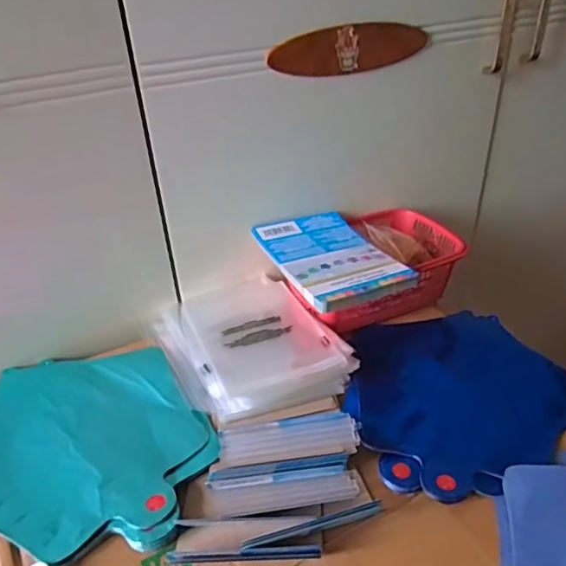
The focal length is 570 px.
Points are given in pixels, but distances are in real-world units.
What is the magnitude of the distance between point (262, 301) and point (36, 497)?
0.33 m

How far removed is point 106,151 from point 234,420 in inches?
15.07

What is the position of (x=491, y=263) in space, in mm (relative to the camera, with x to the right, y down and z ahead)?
(608, -57, 1637)

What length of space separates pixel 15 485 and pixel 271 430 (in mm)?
226

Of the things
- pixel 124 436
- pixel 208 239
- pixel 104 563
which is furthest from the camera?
pixel 208 239

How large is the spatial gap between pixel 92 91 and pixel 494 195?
3.902 feet

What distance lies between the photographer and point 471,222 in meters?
0.85

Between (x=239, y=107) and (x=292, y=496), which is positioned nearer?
(x=292, y=496)

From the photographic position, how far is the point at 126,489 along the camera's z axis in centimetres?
48.8

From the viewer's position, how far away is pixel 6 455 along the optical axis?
53.9 centimetres

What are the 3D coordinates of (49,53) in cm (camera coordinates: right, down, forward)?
(-29.0, -28.7, 74.8)

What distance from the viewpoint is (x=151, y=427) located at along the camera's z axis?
0.55m

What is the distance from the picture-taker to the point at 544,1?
706 millimetres

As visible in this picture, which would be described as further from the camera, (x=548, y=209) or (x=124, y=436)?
(x=548, y=209)

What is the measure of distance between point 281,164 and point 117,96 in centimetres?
22.2

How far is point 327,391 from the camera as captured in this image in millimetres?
571

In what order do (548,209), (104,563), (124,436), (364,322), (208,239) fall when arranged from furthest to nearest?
1. (548,209)
2. (208,239)
3. (364,322)
4. (124,436)
5. (104,563)

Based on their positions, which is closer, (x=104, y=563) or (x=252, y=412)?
(x=104, y=563)

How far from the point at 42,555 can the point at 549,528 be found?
1.306 feet

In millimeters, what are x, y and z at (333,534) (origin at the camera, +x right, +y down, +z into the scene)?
(41, 204, 456)

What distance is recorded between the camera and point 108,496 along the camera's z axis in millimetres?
485

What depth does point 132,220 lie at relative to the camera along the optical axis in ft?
2.43

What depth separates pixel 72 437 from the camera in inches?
21.62
